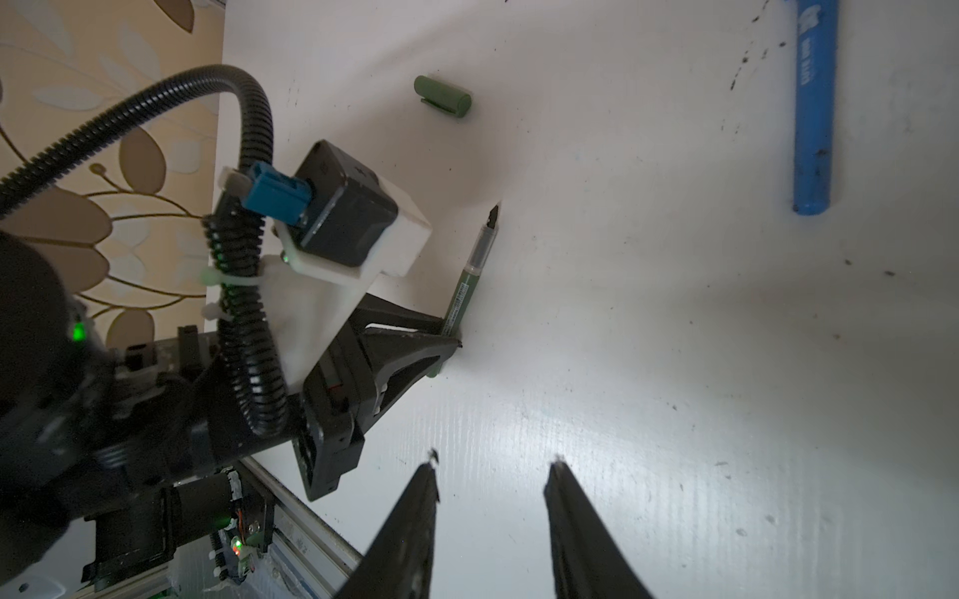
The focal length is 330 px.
<question>If the camera were focused on the blue pen located at x=814, y=113, would switching to the green pen located at x=487, y=233 mean focusing farther away?
A: yes
B: no</question>
<answer>A</answer>
<question>The blue pen located at x=814, y=113 sits toward which compass direction, east or west, if this photo was taken with the camera level and looking south?
A: east
B: west</question>
<answer>B</answer>
<question>To switch this shot from landscape to portrait, suppose you rotate it a quarter turn to the left, counterclockwise. Would the blue pen located at x=814, y=113 then sit above or below the stubby green plastic cap located at x=447, y=98?
A: above
B: below</question>
<answer>A</answer>
<question>Reading the picture as a north-up map, is the green pen located at x=487, y=233 further north than the blue pen located at x=814, y=113?
A: no
B: yes</question>
<answer>A</answer>
